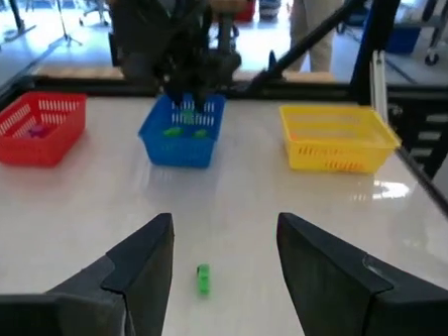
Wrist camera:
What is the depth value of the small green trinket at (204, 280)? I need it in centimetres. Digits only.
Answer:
32.8
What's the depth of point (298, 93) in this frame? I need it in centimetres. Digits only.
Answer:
70.9
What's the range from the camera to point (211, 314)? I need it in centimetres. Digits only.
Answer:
31.3
